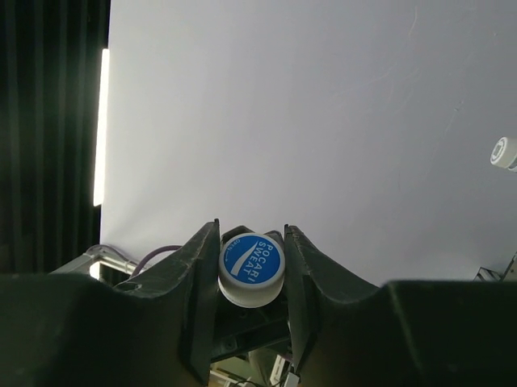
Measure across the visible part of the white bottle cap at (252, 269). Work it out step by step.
Actual size ≈ 3.3 cm
Edges: (252, 233), (252, 307)
Apparent size = 307 - 233 = 74 px
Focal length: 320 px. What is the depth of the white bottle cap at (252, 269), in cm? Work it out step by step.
Depth = focal length * actual size / apparent size = 320 * 3.3 / 74 = 14.3 cm
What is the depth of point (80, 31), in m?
2.621
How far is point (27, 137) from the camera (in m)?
2.477
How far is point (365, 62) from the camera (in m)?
0.600
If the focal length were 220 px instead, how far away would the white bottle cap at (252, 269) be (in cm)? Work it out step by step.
Depth = focal length * actual size / apparent size = 220 * 3.3 / 74 = 9.8 cm
